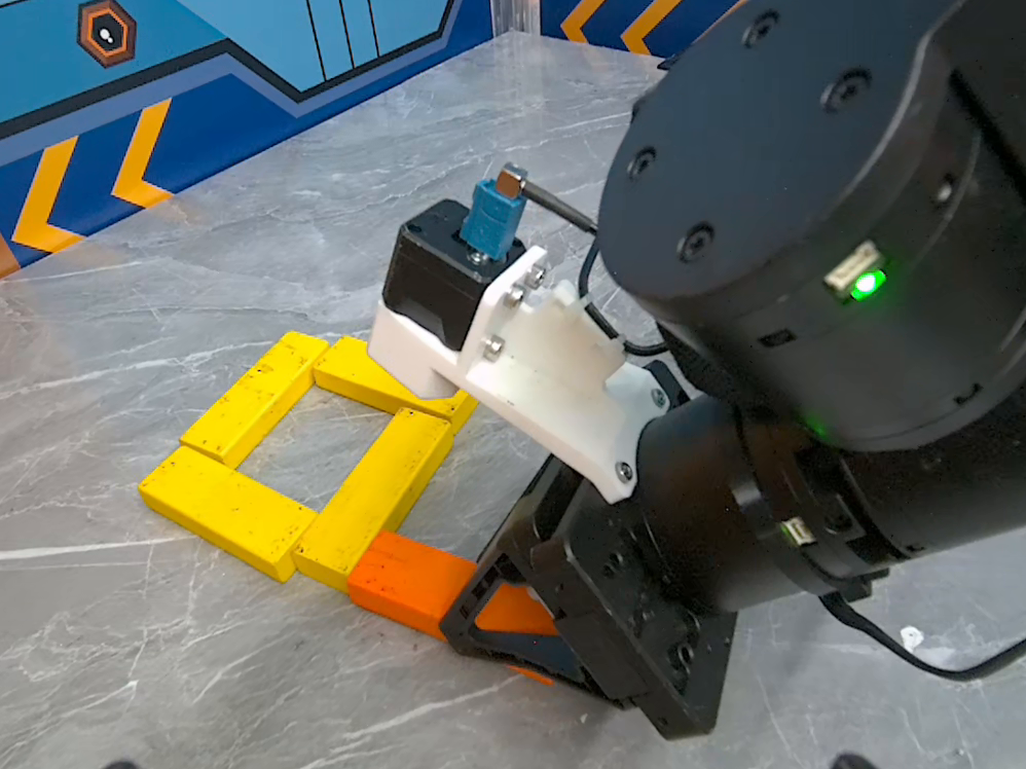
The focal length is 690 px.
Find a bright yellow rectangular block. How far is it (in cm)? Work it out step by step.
Position in the image: (390, 477)
Endpoints: (314, 578), (437, 417)
Size in pixels = √((437 - 314)² + (578 - 417)²) = 203 px
Physical size ≈ 9.4 cm
Depth = focal length · physical size / size in pixels = 690 · 9.4 / 203 = 32.0 cm
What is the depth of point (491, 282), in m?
0.190
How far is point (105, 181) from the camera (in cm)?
57.4
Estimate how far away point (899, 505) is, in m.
0.152
